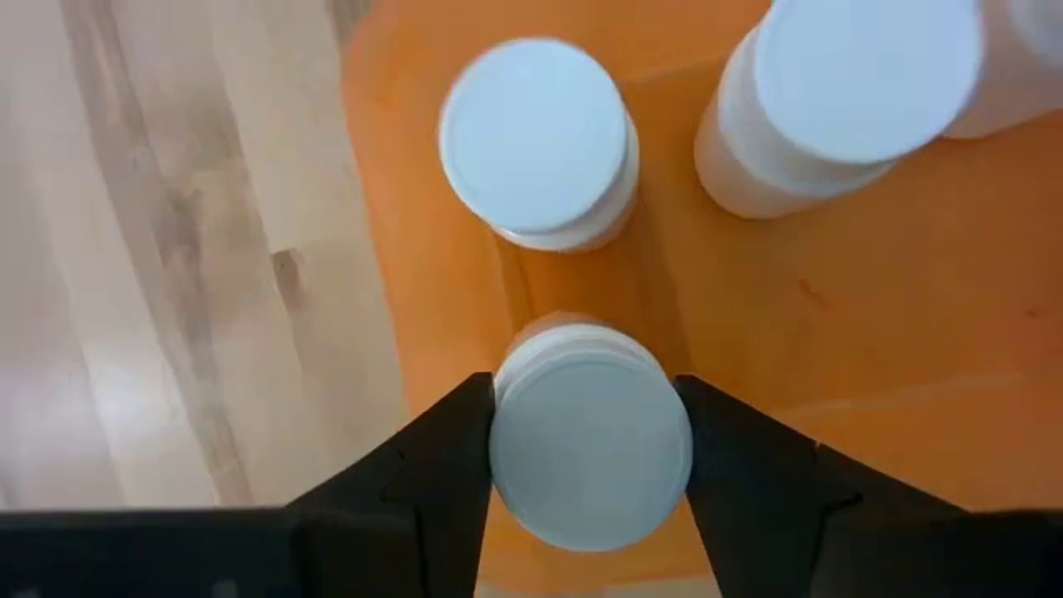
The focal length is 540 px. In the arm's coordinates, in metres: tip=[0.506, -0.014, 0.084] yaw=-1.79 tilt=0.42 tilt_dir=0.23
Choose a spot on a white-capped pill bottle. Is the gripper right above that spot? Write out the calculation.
White-capped pill bottle: at (590, 452)
Going straight down, the gripper lands at: (585, 398)
Offset right in the picture ≈ 0.002 m
Offset up in the picture ≈ -0.009 m
Picture right, in the arm's axes = (cos(yaw), sin(yaw)) = (cos(-1.79), sin(-1.79)) = (-0.217, -0.976)
Picture up, in the arm's axes = (-sin(yaw), cos(yaw)) = (0.976, -0.217)
Move = offset right * picture right + offset up * picture up = 0.002 * (-0.217, -0.976) + (-0.009) * (0.976, -0.217) = (-0.009, 0.000) m
New position = tip + move = (0.506, -0.014) + (-0.009, 0.000) = (0.497, -0.014) m
Length of the move = sqrt((-0.009)^2 + 0.000^2) = 0.009 m
Lined up (within 0.02 m)? 0.009 < 0.02, so yes
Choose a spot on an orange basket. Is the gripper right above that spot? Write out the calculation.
Orange basket: at (864, 349)
Going straight down, the gripper lands at: (585, 398)
Offset right in the picture ≈ 0.080 m
Offset up in the picture ≈ 0.006 m
Picture right, in the arm's axes = (cos(yaw), sin(yaw)) = (cos(-1.79), sin(-1.79)) = (-0.217, -0.976)
Picture up, in the arm's axes = (-sin(yaw), cos(yaw)) = (0.976, -0.217)
Move = offset right * picture right + offset up * picture up = 0.080 * (-0.217, -0.976) + 0.006 * (0.976, -0.217) = (-0.012, -0.079) m
New position = tip + move = (0.506, -0.014) + (-0.012, -0.079) = (0.494, -0.093) m
Length of the move = sqrt((-0.012)^2 + (-0.079)^2) = 0.080 m
Lined up (within 0.02 m)? 0.080 >= 0.02, so no
